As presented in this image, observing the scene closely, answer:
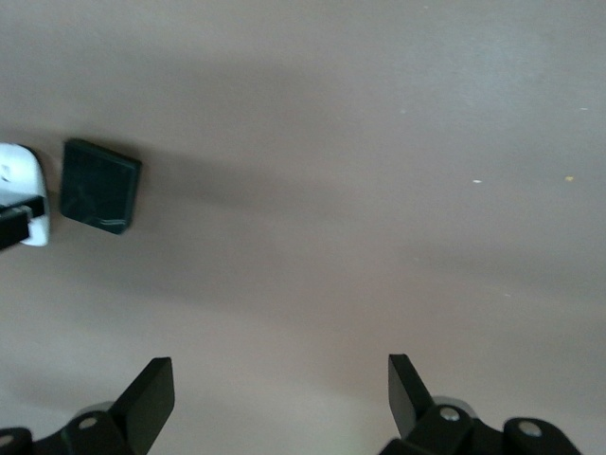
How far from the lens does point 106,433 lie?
98 mm

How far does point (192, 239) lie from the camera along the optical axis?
1.313ft

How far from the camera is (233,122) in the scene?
1.133 ft

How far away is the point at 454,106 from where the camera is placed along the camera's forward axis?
1.054 feet

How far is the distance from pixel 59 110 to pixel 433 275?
1.359 feet

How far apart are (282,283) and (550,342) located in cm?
30.9

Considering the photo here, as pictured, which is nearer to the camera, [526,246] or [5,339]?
[526,246]

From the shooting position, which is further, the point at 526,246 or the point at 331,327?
the point at 331,327

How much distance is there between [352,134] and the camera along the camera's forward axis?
1.112 feet

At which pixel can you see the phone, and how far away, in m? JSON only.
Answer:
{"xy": [99, 185], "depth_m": 0.366}

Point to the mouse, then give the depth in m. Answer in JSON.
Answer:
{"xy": [18, 175], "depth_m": 0.373}

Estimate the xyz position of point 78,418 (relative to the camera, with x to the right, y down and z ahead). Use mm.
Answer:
(-65, 54, 104)

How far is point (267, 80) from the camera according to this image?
1.073 feet

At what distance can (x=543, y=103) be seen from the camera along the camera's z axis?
31.4 cm

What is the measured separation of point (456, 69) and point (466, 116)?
0.040 m

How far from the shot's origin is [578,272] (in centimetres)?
37.2

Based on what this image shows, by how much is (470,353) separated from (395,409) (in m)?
0.337

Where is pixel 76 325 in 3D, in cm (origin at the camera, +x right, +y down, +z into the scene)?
(-29.5, 12.4, 46.8)

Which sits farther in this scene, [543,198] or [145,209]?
[145,209]
